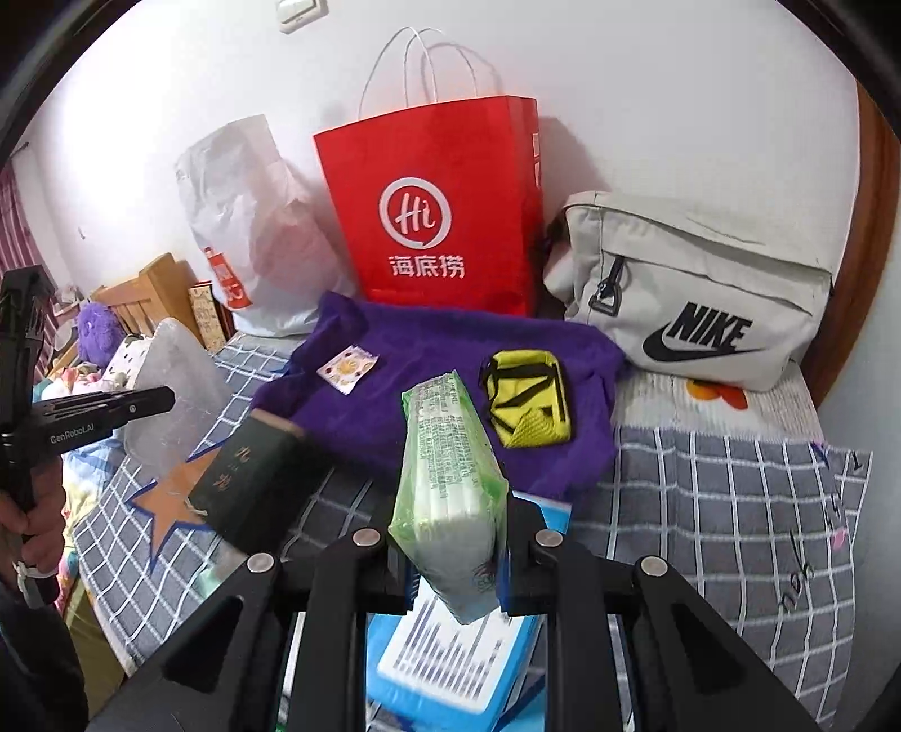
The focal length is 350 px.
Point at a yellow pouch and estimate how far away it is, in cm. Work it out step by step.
Position in the image: (523, 382)
Edges: (489, 404), (564, 390)
Size in pixels = sqrt((564 - 489)^2 + (404 - 390)^2) = 76 px
True size: about 7.2 cm
Distance from the camera = focal length * true size / size in pixels = 350 * 7.2 / 76 = 33.2 cm
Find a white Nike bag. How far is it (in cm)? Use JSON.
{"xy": [702, 293], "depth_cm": 26.4}
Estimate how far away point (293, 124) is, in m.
0.386
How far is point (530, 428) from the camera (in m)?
0.285
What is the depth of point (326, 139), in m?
0.297
